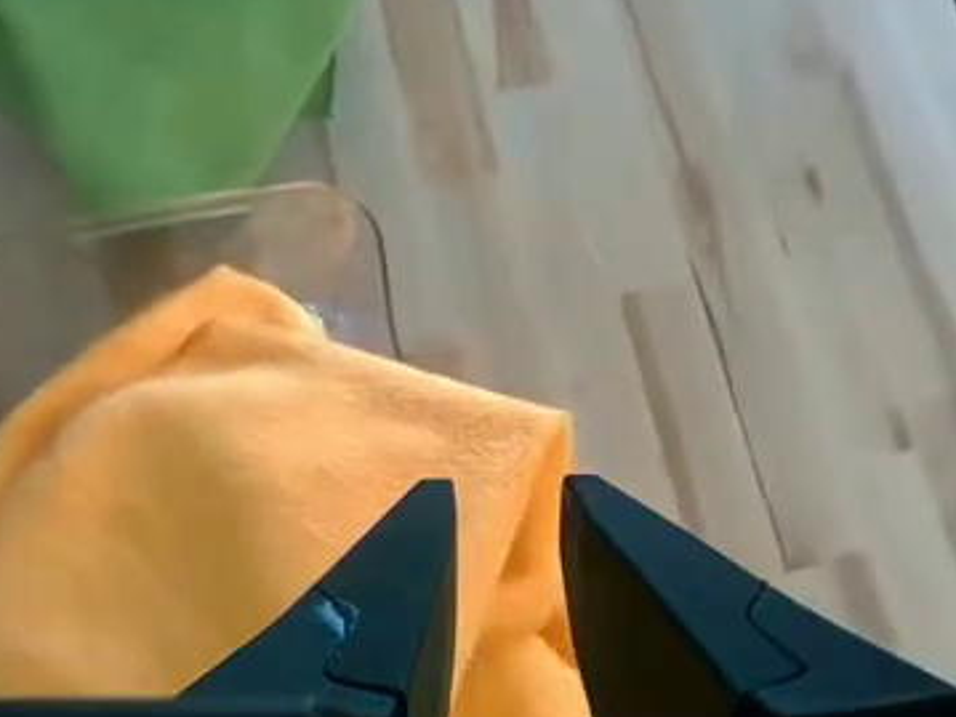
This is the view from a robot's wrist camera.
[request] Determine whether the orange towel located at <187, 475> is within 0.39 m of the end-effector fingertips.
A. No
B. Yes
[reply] B.
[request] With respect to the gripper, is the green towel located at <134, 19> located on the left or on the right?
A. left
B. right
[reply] A.
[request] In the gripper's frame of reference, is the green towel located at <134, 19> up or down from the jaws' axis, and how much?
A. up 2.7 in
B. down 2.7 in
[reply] A.
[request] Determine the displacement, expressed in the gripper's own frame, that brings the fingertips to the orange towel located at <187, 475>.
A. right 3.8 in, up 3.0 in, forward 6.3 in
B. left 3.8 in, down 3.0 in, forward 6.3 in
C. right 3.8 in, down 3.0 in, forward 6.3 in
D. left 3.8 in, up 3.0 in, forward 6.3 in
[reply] B.
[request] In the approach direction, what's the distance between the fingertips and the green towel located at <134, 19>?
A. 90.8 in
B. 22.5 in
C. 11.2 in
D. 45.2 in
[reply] C.
